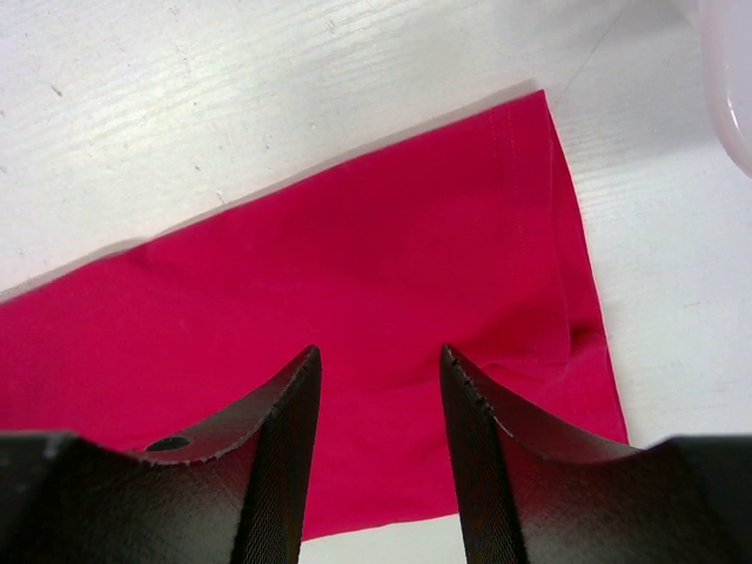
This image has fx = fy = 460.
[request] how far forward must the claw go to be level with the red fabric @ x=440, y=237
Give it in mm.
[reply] 75
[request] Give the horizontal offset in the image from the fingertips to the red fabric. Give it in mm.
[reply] right 27
